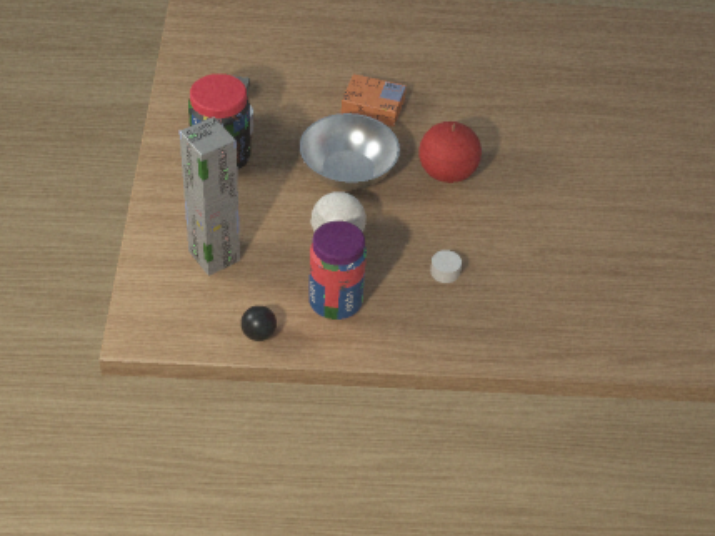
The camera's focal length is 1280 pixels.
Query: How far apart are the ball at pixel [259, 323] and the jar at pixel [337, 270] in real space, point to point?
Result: 0.10 m.
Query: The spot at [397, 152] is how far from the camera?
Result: 1.57 m.
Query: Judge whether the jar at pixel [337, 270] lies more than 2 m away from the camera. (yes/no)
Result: No.
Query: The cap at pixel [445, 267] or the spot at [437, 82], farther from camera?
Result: The spot at [437, 82].
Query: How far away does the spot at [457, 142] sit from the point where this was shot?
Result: 1.55 m.
